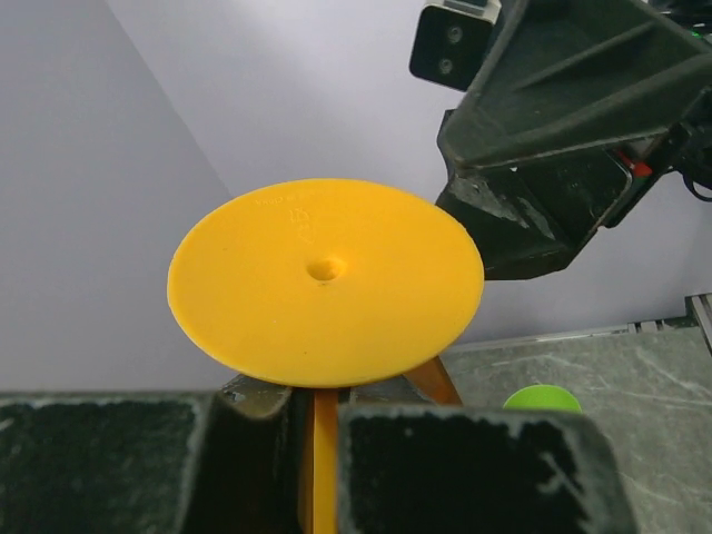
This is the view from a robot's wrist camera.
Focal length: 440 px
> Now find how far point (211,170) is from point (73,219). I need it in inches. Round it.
11 inches
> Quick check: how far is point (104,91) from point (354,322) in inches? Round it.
30 inches
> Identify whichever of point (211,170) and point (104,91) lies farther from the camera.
point (211,170)
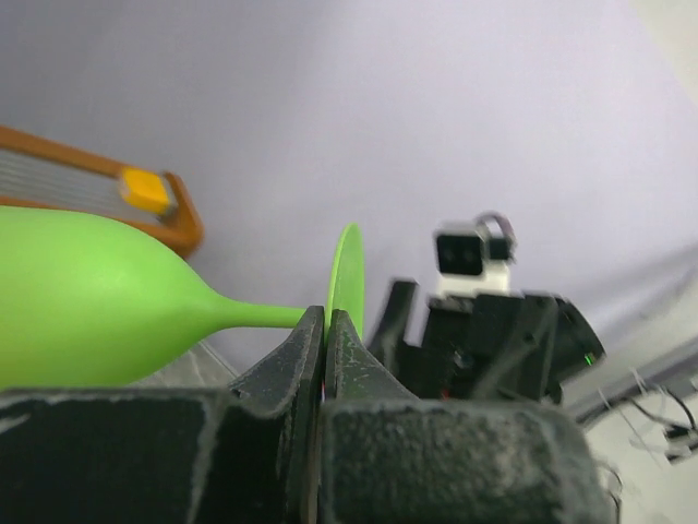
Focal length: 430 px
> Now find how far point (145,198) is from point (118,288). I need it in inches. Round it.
13 inches
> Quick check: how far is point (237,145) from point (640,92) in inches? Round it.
25 inches
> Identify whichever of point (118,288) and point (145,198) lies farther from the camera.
point (145,198)
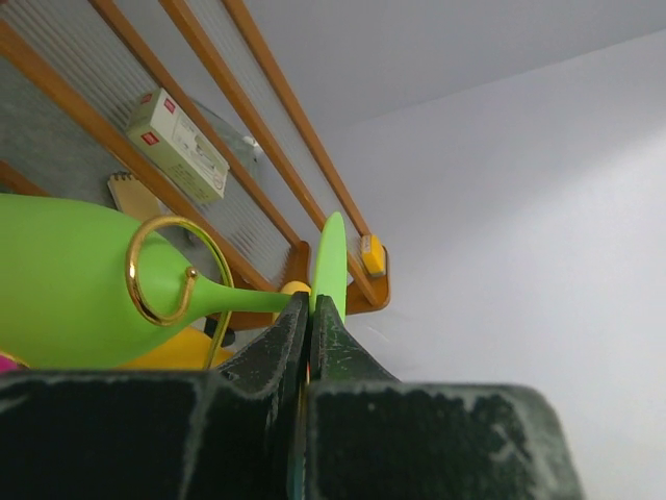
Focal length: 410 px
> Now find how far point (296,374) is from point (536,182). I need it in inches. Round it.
32 inches
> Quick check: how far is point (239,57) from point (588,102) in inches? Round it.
28 inches
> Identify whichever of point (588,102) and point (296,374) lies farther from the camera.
point (588,102)
